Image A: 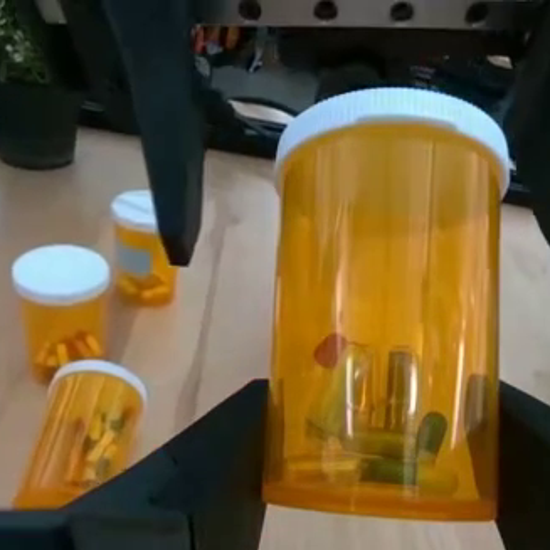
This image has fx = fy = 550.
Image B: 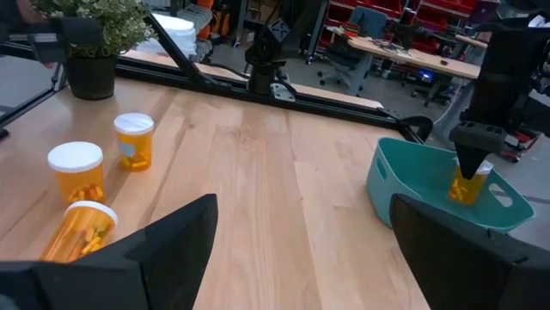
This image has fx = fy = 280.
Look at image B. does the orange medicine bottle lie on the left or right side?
left

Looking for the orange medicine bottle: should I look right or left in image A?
right

